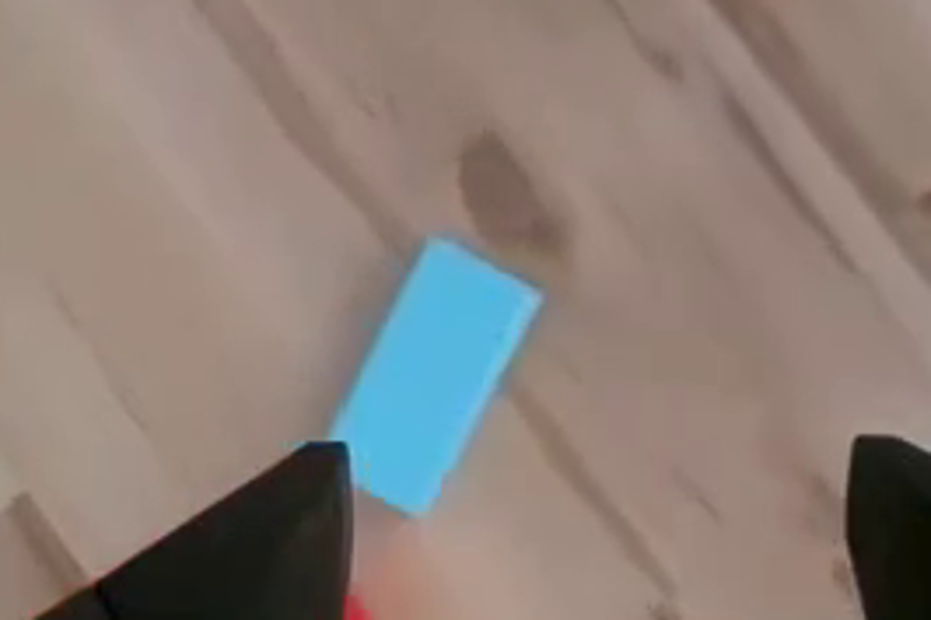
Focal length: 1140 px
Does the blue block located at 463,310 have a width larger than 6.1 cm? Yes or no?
no
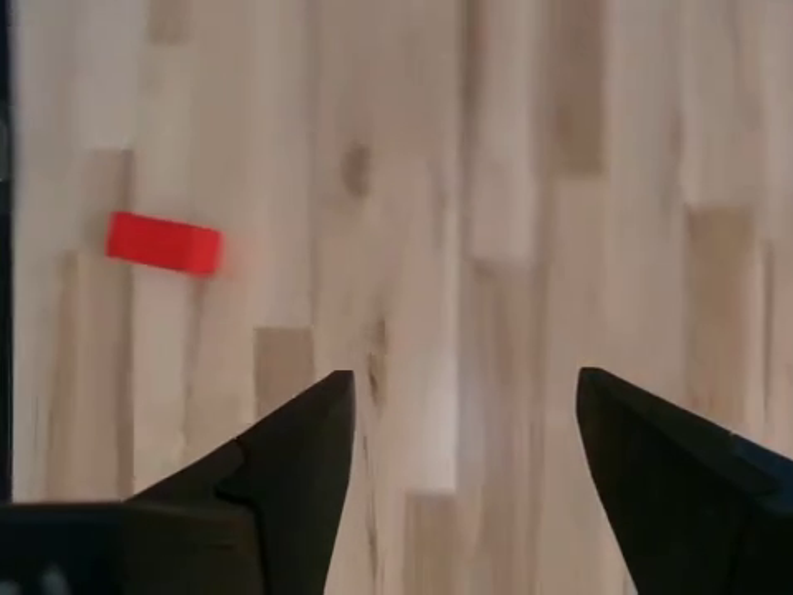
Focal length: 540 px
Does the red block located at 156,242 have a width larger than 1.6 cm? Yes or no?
yes
